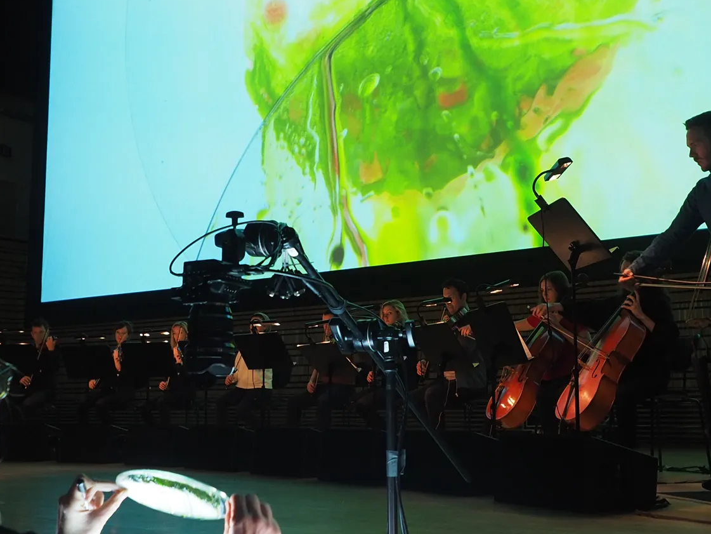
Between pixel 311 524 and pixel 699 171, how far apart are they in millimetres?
3085

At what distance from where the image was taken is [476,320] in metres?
4.28

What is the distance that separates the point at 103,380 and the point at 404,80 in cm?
336

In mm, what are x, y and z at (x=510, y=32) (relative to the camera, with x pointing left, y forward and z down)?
(-945, 5675, -1427)

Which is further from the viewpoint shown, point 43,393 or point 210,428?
point 43,393

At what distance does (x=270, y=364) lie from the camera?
592 cm

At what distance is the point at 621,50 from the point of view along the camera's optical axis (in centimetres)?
525

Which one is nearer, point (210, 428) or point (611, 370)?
point (611, 370)

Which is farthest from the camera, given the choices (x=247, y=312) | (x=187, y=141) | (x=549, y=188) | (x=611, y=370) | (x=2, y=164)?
(x=2, y=164)

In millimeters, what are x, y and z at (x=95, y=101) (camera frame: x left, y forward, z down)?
(2200, 7934, -1396)

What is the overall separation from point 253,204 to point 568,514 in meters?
3.65

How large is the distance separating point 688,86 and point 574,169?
2.61 ft

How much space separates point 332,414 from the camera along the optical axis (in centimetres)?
712

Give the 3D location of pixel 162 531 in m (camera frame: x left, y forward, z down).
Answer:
(0.77, 3.65, 1.05)

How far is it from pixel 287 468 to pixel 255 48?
118 inches

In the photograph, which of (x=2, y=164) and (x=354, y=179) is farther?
(x=2, y=164)

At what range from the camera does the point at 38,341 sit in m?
7.84

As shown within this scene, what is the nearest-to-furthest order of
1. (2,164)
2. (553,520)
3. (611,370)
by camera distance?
(553,520)
(611,370)
(2,164)

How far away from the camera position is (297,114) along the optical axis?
6.48 meters

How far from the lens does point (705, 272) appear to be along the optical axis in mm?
3572

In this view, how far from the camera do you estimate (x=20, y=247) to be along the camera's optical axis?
35.9 ft

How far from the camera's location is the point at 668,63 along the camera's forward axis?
5.10m

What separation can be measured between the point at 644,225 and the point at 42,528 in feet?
11.7
